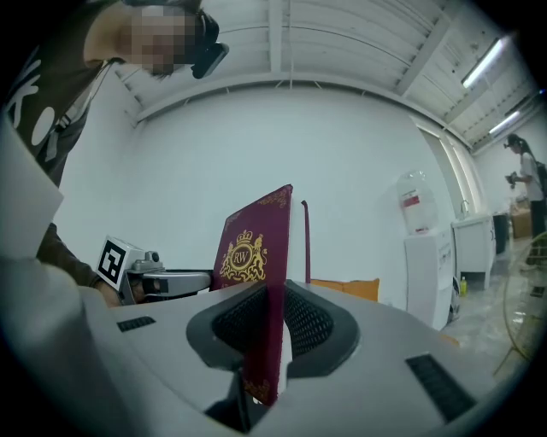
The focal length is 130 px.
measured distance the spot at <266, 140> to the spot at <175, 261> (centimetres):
119.7
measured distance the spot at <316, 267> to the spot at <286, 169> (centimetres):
72.0
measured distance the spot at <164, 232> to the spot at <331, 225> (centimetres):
124.5
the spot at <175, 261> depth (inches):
30.7
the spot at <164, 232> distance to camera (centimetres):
83.2
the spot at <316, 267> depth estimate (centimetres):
75.7
